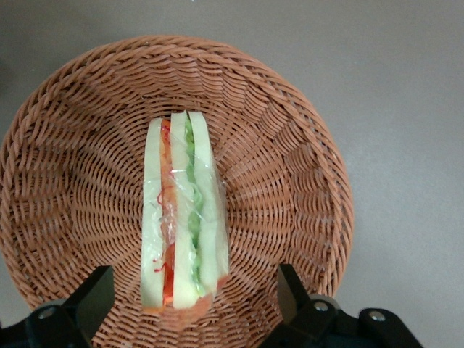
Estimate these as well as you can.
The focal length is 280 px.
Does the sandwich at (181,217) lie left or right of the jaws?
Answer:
left
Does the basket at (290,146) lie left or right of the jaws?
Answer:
right
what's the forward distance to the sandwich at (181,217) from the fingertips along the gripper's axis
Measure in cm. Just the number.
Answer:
1.6
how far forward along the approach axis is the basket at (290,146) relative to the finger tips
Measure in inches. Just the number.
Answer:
3.2
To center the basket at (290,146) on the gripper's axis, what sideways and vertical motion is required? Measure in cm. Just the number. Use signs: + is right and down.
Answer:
(5.9, -6.6)
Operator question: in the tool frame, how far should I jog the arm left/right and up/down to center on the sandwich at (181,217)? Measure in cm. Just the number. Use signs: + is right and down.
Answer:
(-2.0, -2.6)
